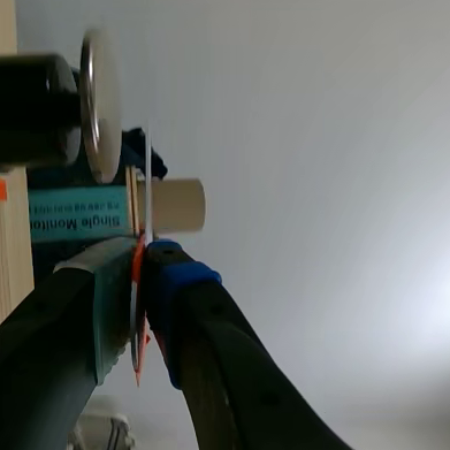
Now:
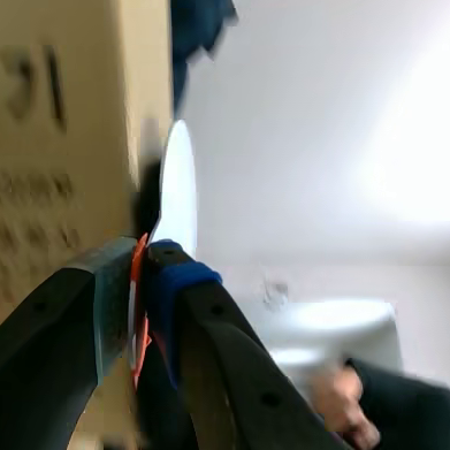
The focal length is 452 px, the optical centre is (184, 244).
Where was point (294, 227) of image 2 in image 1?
hidden
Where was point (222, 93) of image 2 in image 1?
hidden
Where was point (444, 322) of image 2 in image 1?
out of view
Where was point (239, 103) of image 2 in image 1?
hidden
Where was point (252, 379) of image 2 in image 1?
on the gripper
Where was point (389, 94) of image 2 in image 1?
[327, 279]
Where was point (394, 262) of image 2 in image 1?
[365, 426]
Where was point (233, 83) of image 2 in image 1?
hidden
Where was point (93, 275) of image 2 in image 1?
on the gripper
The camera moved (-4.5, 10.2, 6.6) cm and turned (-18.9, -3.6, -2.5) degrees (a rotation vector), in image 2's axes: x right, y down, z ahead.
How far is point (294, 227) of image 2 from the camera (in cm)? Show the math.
Same point in image 1: hidden, so can't triangulate
Depth ≈ 208.2 cm
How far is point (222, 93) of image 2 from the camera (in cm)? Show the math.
Same point in image 1: hidden, so can't triangulate
Depth ≈ 130.6 cm
